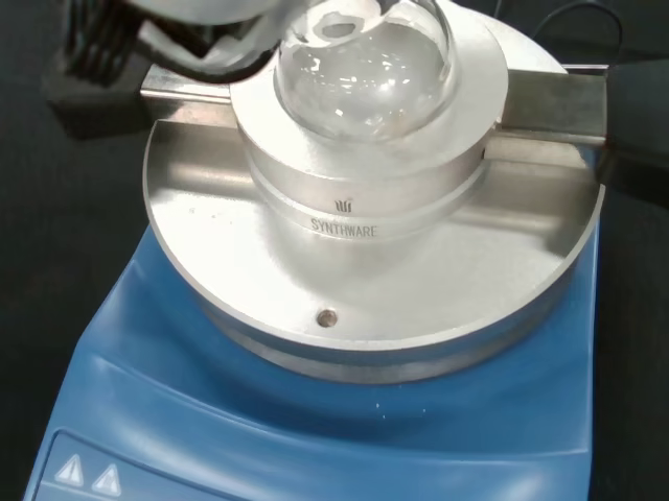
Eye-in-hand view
**Question:** What's the camera's distance to the surface at <356, 190>?
[A] 7.1 centimetres
[B] 10.9 centimetres
[C] 16.6 centimetres
**Answer:** [C] 16.6 centimetres

**Question:** How far is the surface at <129, 207> from where the picture was taken?
[A] 78.7 centimetres
[B] 47.5 centimetres
[C] 28.6 centimetres
[D] 130.5 centimetres
**Answer:** [C] 28.6 centimetres

**Question:** The surface at <335, 160> and the surface at <648, 327>: which is further from the camera?
[A] the surface at <335, 160>
[B] the surface at <648, 327>
**Answer:** [B] the surface at <648, 327>

**Question:** How far away from the viewer does the surface at <593, 26> sit?
[A] 33.7 centimetres
[B] 51.7 centimetres
**Answer:** [A] 33.7 centimetres

**Question:** Tell me how far it is between the surface at <356, 190> and the surface at <335, 160>.
[A] 2.1 centimetres
[B] 1.0 centimetres
**Answer:** [B] 1.0 centimetres

**Question:** Distance from camera to the surface at <230, 118>: does it exceed 10 centimetres?
[A] Yes
[B] No
**Answer:** [A] Yes

